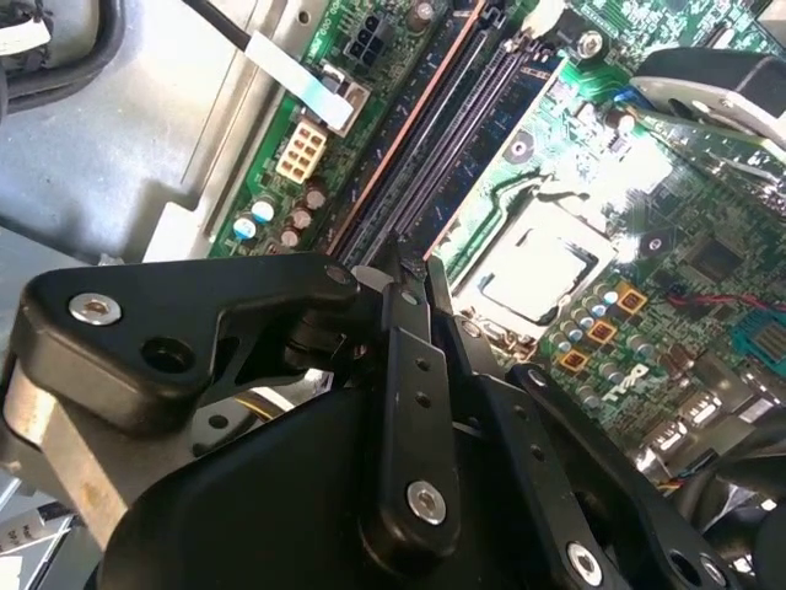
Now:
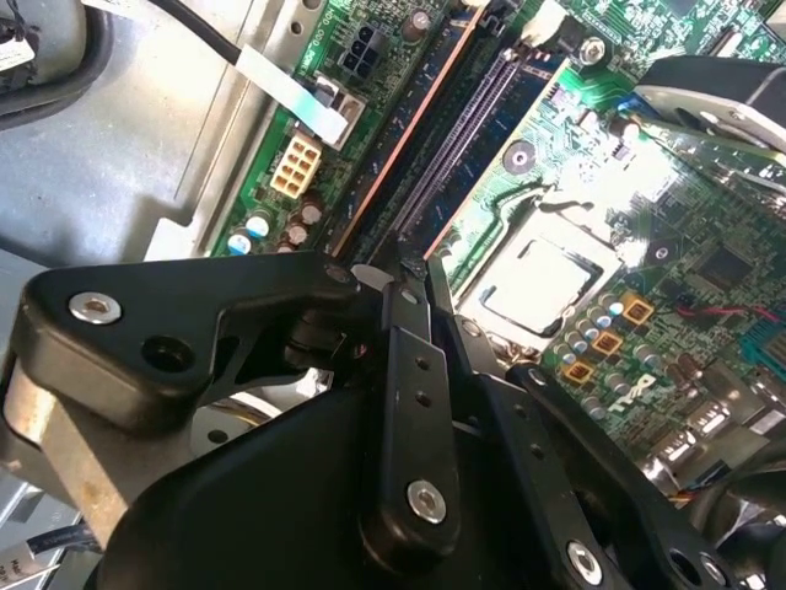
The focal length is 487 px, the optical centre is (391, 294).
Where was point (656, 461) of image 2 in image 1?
[648, 451]
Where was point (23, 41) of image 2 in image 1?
[41, 23]
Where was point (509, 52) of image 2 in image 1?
[509, 43]
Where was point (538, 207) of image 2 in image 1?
[536, 196]
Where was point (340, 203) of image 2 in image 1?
[344, 189]
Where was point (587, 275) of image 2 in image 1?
[583, 265]
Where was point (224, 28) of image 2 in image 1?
[234, 16]
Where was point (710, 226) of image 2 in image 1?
[702, 219]
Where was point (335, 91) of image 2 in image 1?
[341, 79]
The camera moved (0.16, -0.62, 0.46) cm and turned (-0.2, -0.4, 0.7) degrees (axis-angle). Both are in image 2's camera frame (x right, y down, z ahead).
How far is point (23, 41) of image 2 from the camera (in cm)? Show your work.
Same point in image 1: (41, 23)
Lens distortion: small
Corrected for the turn = (41, 23) rotated by (0.2, 0.4, -0.7) degrees = (42, 26)
Disparity in x = 42 - 23 = 19 px
Pixels from centre = 42 - 391 = -349 px
Depth = (focal length * move right - pixels from centre * move ahead) / disparity = (487 * 0.16 - (-349) * 0.46) / 19 = (77.92 - (-160.54)) / 19 = 238.46 / 19 = 12.6 cm
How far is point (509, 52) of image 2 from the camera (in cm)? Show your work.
Same point in image 1: (509, 43)
Lens distortion: small
Corrected for the turn = (509, 43) rotated by (0.2, 0.4, -0.7) degrees = (510, 39)
Disparity in y = 39 - 52 = -13 px
Pixels from centre = 39 - 294 = -255 px
Depth = (focal length * move down - pixels from centre * move ahead) / disparity = (487 * (-0.62) - (-255) * 0.46) / (-13) = (-301.94 - (-117.3)) / (-13) = -184.64 / (-13) = 14.2 cm
